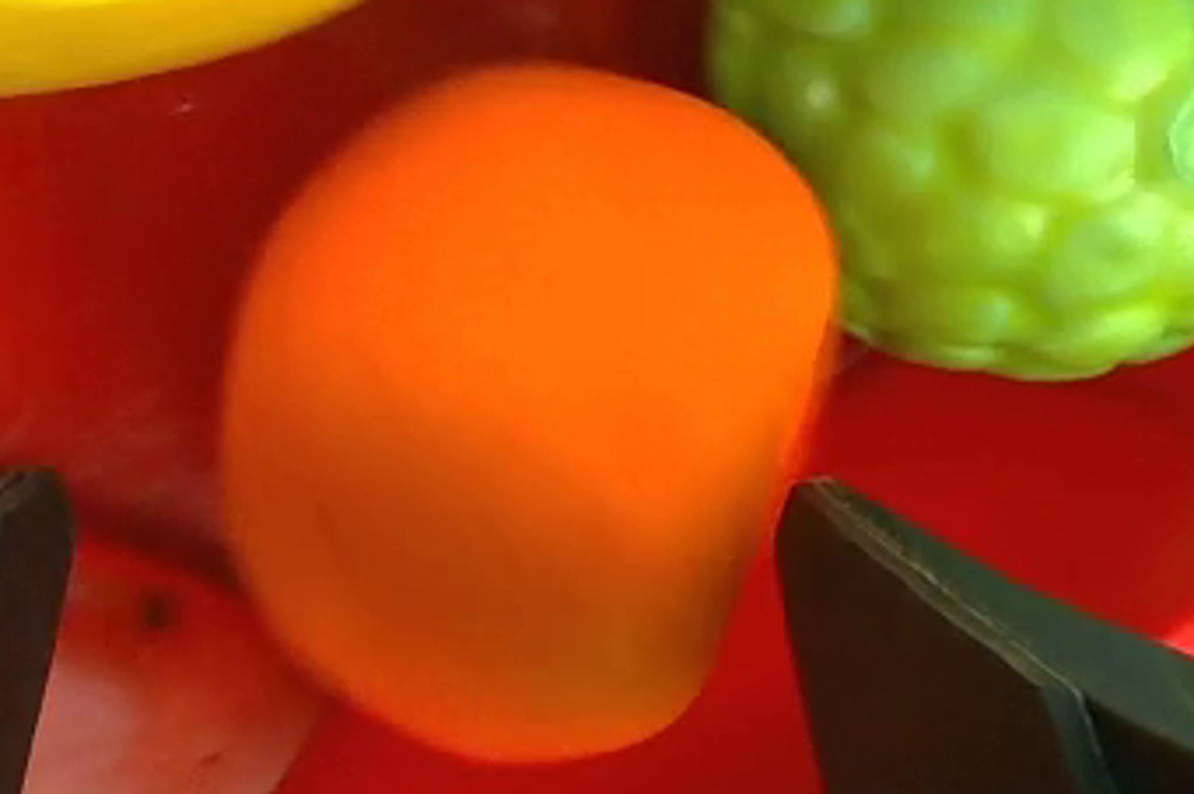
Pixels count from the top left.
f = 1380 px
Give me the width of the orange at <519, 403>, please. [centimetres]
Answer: About 6.0cm.
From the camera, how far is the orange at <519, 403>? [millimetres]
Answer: About 132mm from the camera.
